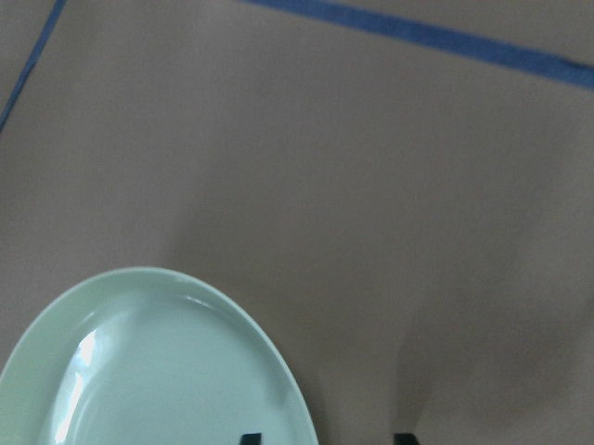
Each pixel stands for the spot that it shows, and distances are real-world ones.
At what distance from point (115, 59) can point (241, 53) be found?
3.49 inches

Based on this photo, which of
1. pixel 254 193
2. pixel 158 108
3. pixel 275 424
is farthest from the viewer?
pixel 158 108

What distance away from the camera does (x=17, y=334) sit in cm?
25.4

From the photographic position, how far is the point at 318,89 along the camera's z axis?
208mm

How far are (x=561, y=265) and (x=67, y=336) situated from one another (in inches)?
9.06

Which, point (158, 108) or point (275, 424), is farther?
point (158, 108)

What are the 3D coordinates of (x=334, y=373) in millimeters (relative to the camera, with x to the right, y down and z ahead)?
(16, 62, 181)

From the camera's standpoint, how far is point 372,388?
175mm

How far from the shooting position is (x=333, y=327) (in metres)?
0.185

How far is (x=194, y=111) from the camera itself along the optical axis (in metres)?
0.233

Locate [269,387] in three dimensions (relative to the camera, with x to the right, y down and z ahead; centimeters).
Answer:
(-1.2, 7.1, 18.9)

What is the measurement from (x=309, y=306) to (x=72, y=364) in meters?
0.134

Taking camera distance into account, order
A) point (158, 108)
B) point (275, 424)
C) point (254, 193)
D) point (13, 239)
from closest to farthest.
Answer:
point (275, 424) < point (254, 193) < point (158, 108) < point (13, 239)

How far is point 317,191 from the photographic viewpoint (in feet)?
0.653

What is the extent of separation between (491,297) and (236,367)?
113 millimetres

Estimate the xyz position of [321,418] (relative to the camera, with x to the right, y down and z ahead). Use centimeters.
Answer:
(1.0, 8.1, 18.0)

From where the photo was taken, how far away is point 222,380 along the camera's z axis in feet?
0.649

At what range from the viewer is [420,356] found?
0.170m

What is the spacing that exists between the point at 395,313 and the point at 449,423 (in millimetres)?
44

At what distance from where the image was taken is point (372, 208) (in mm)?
188

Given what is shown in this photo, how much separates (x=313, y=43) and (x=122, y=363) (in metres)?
0.188

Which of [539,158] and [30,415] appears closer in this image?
[539,158]

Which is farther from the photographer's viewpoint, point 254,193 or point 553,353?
point 254,193
